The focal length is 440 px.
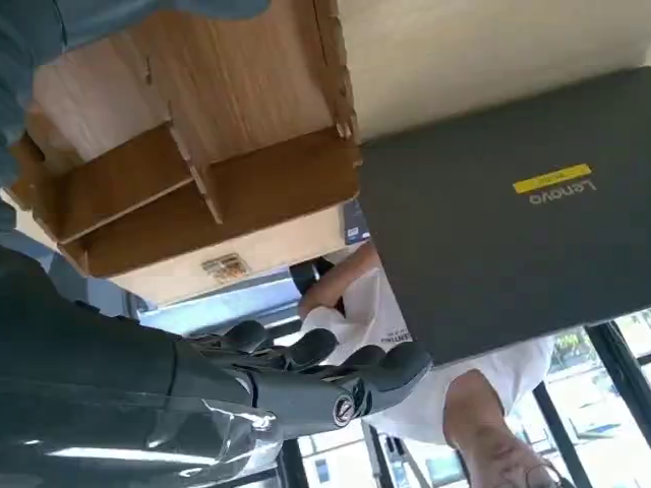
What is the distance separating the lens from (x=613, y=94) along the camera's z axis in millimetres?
466

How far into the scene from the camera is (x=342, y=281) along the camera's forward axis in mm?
971

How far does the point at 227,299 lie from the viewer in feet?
9.599

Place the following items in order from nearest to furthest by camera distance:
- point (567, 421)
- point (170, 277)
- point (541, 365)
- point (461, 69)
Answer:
point (461, 69) → point (170, 277) → point (541, 365) → point (567, 421)

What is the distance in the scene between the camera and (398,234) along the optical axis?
404mm

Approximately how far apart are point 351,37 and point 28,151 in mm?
243

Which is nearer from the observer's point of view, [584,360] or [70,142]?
[70,142]

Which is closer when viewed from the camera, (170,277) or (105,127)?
(105,127)

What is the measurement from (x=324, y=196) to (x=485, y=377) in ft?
2.471

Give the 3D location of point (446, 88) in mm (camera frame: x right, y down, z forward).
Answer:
(117, -152, 434)

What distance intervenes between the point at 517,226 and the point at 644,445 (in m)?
3.280

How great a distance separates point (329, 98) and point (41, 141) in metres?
0.189

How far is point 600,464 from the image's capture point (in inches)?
111.38

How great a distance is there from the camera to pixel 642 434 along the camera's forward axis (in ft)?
9.092

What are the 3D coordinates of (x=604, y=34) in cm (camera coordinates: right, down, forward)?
(26.6, -20.1, 42.6)

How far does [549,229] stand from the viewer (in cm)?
38.7

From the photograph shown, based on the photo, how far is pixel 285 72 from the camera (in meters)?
0.283
